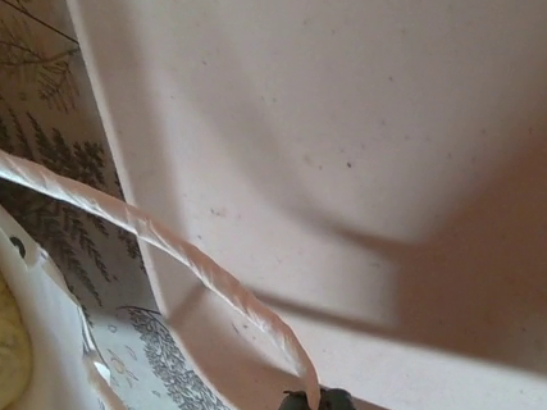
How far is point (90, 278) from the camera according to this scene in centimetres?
18.9

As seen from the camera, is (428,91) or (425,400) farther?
(425,400)

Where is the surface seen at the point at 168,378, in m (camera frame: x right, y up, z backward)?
(-0.038, -0.063, -0.179)

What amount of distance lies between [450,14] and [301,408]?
0.214 feet

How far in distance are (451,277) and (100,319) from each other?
0.503 ft

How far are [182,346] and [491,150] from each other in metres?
0.093

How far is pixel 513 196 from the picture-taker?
75 millimetres

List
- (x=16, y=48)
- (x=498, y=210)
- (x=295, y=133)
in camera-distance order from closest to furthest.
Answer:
(x=498, y=210) → (x=295, y=133) → (x=16, y=48)

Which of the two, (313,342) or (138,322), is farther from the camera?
(138,322)

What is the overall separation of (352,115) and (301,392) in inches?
1.97

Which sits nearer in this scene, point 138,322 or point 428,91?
point 428,91

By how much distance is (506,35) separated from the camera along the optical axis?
2.70 inches

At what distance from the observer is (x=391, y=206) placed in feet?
0.295

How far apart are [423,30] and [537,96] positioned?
0.77 inches

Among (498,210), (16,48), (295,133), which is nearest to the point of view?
(498,210)

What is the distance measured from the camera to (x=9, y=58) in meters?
0.166

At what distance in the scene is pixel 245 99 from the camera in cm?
10.4

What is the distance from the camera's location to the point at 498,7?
6.8 cm

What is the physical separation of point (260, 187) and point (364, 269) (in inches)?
1.14

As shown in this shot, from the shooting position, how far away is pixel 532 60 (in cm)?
6.7

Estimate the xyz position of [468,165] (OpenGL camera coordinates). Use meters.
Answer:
(0.031, 0.006, -0.078)

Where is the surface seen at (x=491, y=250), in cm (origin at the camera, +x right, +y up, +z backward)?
(3.6, -0.7, -8.0)

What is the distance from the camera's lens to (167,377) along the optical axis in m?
0.180
